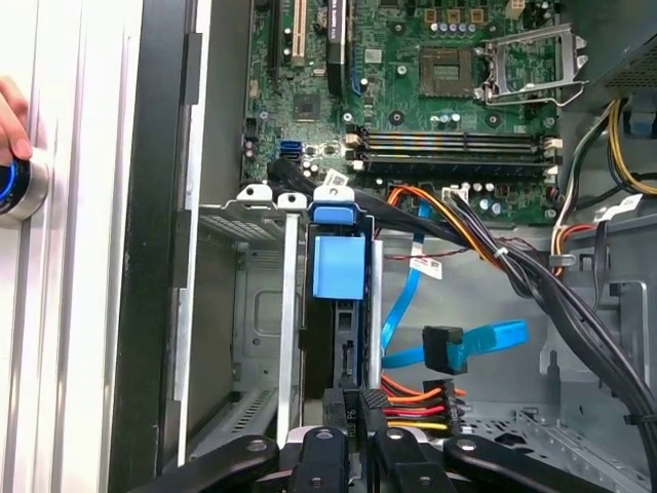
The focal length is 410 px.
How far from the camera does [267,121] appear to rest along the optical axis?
323 millimetres

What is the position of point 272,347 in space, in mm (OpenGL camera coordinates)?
(-42, -76, -323)

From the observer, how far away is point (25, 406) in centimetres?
33.3

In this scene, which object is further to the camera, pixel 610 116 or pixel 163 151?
pixel 610 116

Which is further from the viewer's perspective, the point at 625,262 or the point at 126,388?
the point at 625,262

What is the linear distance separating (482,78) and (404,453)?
0.304m

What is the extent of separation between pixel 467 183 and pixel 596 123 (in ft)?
0.356

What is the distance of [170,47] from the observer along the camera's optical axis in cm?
16.5

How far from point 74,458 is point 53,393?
0.181ft

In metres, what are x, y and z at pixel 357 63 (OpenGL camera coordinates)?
(0.025, 0.151, -0.326)

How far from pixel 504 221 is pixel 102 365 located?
0.344 metres

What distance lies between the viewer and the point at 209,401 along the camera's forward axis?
9.83 inches

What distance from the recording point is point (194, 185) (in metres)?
0.167

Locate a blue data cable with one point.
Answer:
(453, 349)

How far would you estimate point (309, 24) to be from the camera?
0.325 metres

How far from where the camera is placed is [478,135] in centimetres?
30.6

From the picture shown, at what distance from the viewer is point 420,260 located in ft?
0.868

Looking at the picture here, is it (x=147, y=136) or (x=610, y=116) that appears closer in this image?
(x=147, y=136)
